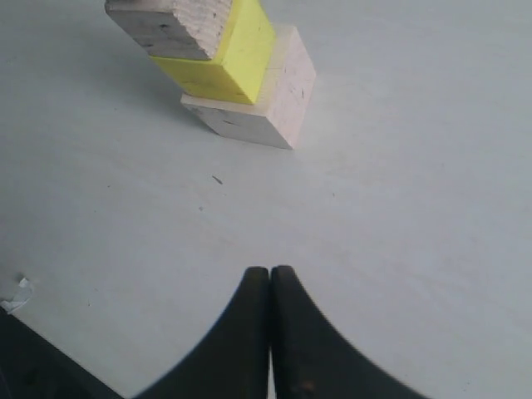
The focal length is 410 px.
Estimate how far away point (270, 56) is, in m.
0.320
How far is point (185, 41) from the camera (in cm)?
24.6
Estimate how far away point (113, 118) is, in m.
0.470
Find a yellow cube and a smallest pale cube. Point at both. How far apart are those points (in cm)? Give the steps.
Yellow cube: pixel (231, 76), depth ≈ 27.6 cm
Smallest pale cube: pixel (270, 122), depth ≈ 32.1 cm
Offset across the image ≈ 3.6 cm
Depth offset = 32.1 - 27.6 = 4.5 cm
Total distance = √(offset across the image² + depth offset²) = √(3.6² + 4.5²) = 5.8 cm
